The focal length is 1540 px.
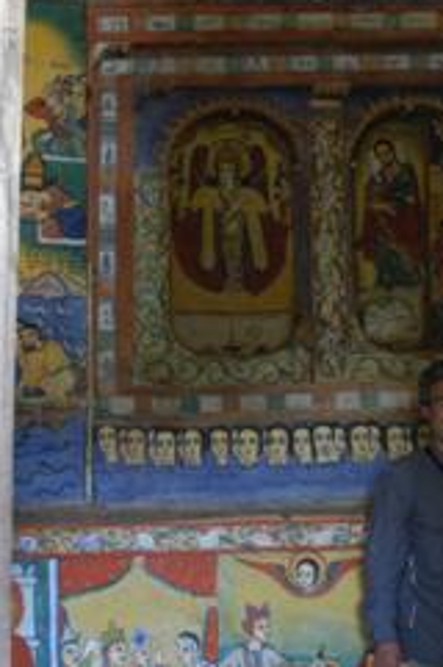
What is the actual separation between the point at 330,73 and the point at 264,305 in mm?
997

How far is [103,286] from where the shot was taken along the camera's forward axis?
19.8 ft

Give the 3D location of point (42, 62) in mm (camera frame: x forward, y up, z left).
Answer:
(6070, 1083, 714)

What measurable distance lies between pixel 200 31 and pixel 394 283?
130 cm

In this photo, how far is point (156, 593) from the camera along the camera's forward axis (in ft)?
19.2

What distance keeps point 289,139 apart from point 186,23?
64 centimetres

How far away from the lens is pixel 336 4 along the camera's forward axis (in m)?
6.13

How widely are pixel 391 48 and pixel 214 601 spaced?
2.27 m

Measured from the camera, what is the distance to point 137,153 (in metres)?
6.11

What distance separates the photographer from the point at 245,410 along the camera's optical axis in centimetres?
600

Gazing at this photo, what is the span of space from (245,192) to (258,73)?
525 mm

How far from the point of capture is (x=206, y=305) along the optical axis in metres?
6.39

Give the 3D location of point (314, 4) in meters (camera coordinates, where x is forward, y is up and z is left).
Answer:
(6.13, 1.33, -0.38)

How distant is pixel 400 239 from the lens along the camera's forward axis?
6.32 m

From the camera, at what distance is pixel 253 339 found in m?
6.34

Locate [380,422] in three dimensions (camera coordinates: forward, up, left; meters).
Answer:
(6.01, -0.34, -0.62)

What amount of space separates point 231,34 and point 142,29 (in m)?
0.36

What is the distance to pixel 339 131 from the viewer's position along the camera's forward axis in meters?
6.21
